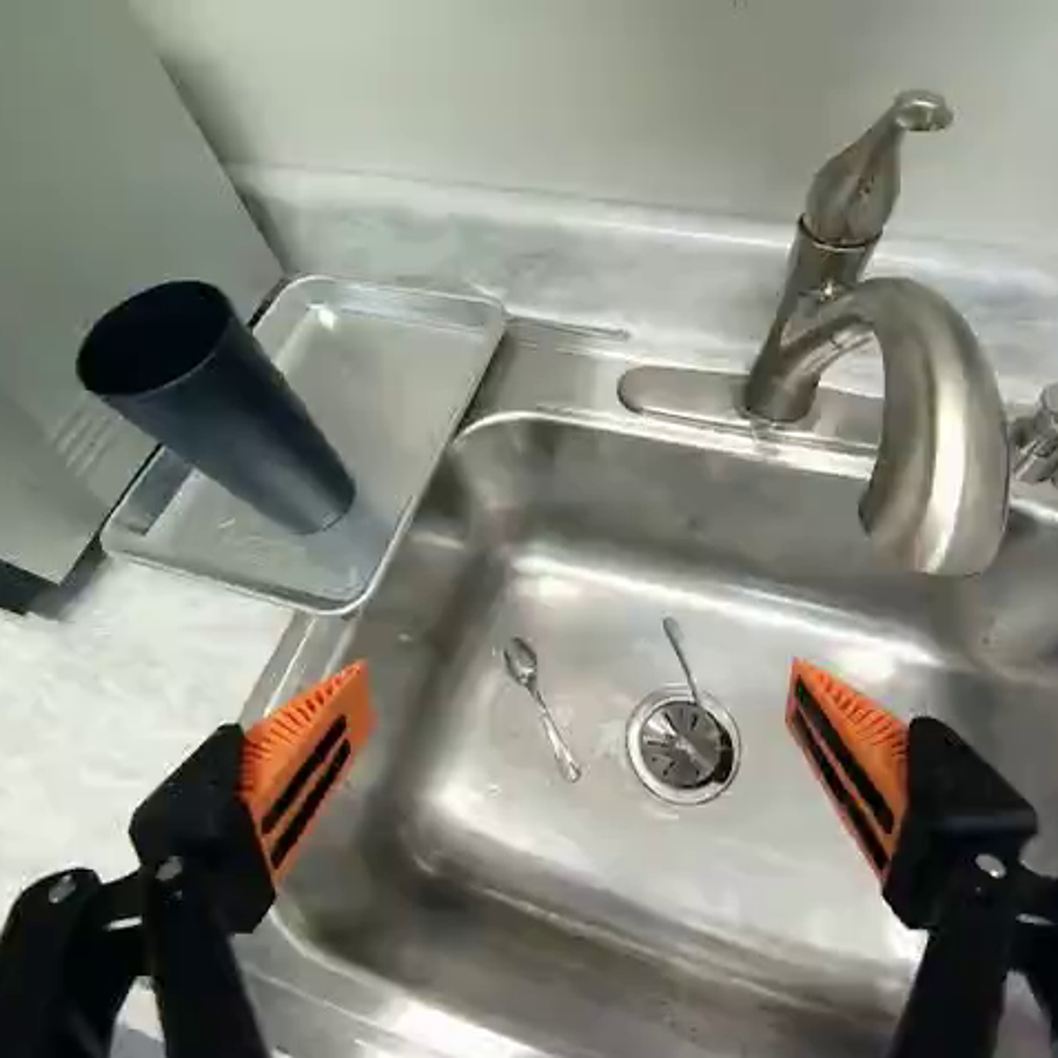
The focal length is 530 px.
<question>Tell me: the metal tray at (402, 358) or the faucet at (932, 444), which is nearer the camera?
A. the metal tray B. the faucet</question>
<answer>B</answer>
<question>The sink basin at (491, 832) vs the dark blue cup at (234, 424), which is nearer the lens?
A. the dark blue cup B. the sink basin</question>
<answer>A</answer>
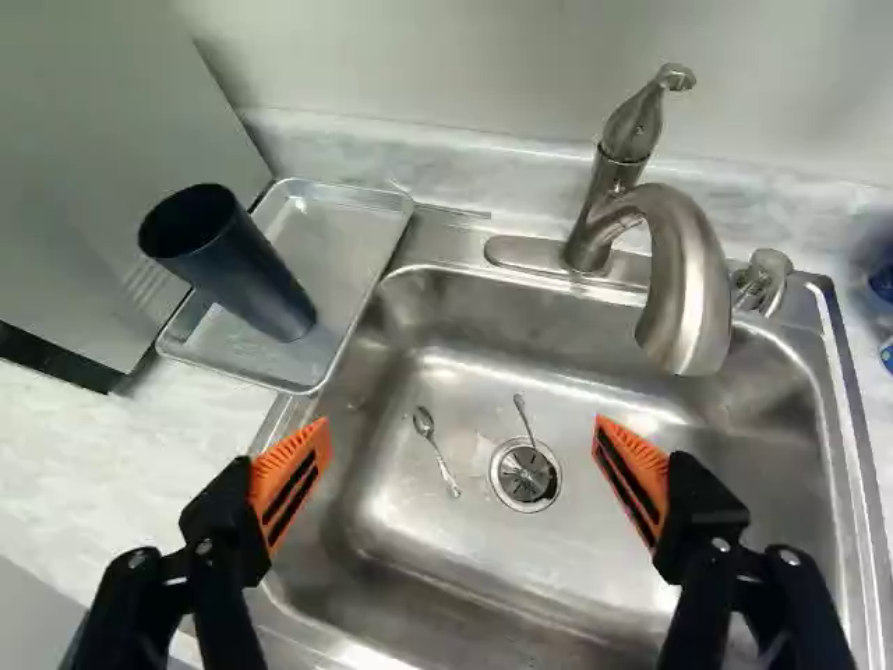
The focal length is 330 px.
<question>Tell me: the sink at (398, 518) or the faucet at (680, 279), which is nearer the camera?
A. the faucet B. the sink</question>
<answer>A</answer>
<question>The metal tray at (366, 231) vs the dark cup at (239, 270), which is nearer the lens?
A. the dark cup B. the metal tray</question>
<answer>A</answer>
